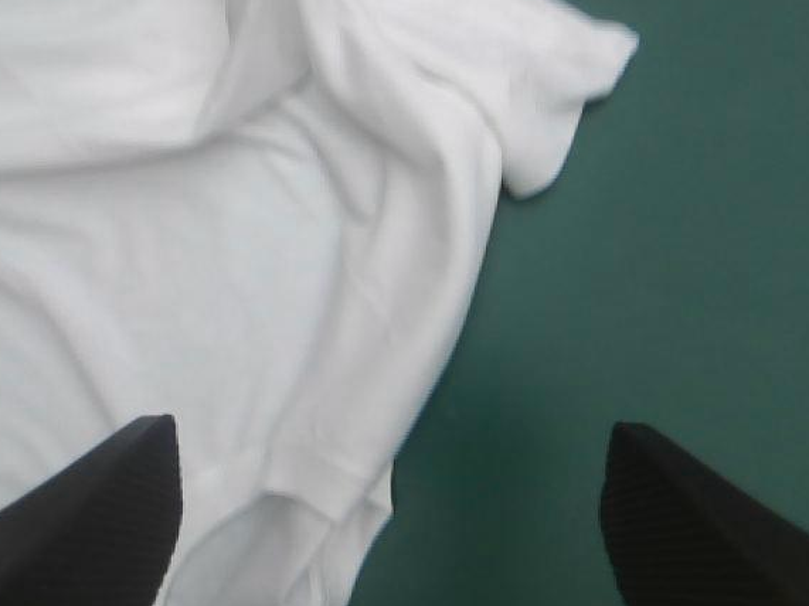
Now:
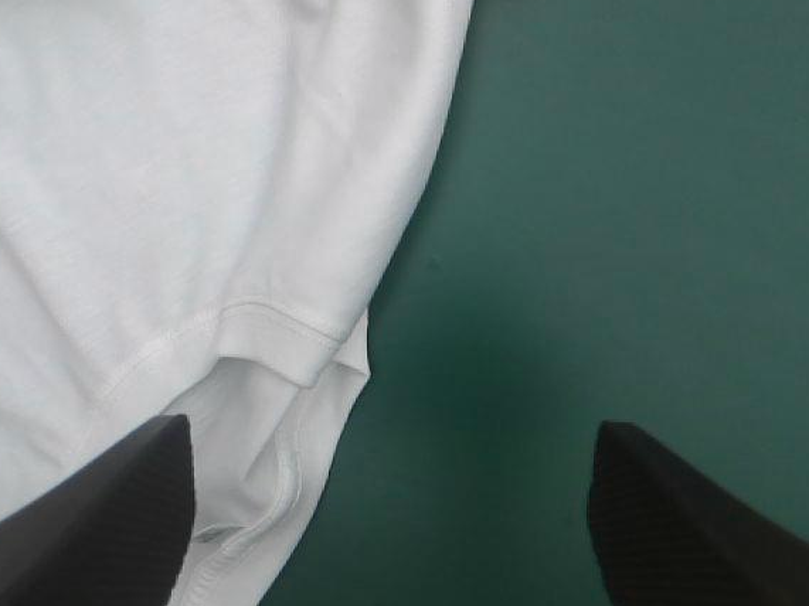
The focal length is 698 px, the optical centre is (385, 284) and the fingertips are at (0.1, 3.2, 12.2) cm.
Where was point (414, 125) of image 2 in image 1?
[443, 314]
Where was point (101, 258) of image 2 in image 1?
[169, 399]
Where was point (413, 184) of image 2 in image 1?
[439, 361]
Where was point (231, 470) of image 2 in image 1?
[272, 590]
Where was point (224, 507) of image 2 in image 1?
out of view
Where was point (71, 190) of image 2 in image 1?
[148, 342]
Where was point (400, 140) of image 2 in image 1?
[430, 326]
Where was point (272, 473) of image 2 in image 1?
[306, 595]
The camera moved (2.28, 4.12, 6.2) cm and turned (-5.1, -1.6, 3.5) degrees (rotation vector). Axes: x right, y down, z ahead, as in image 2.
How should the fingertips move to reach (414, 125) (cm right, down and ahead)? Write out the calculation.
In image 1: (443, 314)
Lens distortion: small
Without the rotation = (443, 314) rotated by (5.1, 1.6, -3.5) degrees = (463, 248)
Shift in y = 248 - 125 = 123 px
Pixels from centre = 248 - 284 = -36 px
Depth = (focal length × move down - pixels from centre × move ahead) / shift = (698 × 4.12 - (-36) × 6.2) / 123 = (2875.76 - (-223.2)) / 123 = 3098.96 / 123 = 25.2 cm
Right of the camera = (x - centre x) × depth / focal length = (414 - 385) × 25.2 / 698 = 1.0 cm
Down from the camera = (y - centre y) × depth / focal length = (125 - 284) × 25.2 / 698 = -5.7 cm
From the fingertips = (right, down, depth) - fingertips = (1.0, -5.7, 25.2) - (0.1, 3.2, 12.2) = (0.9, -8.9, 13.0) cm
Between the fingers? no
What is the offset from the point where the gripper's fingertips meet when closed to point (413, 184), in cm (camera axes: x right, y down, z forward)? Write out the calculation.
In image 1: (439, 361)
Lens distortion: small
Without the rotation = (439, 361) rotated by (5.1, 1.6, -3.5) degrees = (461, 295)
Shift in y = 295 - 184 = 111 px
Pixels from centre = 295 - 284 = 11 px
Depth = (focal length × move down - pixels from centre × move ahead) / shift = (698 × 4.12 - 11 × 6.2) / 111 = (2875.76 - 68.2) / 111 = 2807.56 / 111 = 25.3 cm
Right of the camera = (x - centre x) × depth / focal length = (413 - 385) × 25.3 / 698 = 1.0 cm
Down from the camera = (y - centre y) × depth / focal length = (184 - 284) × 25.3 / 698 = -3.6 cm
From the fingertips = (right, down, depth) - fingertips = (1.0, -3.6, 25.3) - (0.1, 3.2, 12.2) = (0.9, -6.8, 13.1) cm
Between the fingers? no
